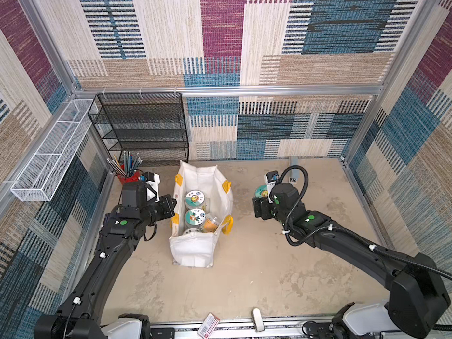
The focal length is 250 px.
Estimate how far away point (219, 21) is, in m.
0.783
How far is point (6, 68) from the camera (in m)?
0.663
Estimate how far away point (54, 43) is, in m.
0.819
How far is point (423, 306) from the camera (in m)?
0.427
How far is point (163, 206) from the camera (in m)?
0.717
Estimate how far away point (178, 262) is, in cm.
88.8
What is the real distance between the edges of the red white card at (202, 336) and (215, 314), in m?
0.071
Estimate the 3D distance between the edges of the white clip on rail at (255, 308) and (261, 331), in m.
0.068
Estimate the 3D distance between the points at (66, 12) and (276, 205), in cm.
85.8
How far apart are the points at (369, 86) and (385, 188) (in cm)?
40.9
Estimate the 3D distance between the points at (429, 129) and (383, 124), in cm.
23.5
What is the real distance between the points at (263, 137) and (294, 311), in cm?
73.6
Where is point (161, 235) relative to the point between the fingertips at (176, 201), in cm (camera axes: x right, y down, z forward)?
-2.7, 9.2, -9.0
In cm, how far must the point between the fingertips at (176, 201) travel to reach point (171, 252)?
16.6
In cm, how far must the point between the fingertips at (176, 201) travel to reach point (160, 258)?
25.4
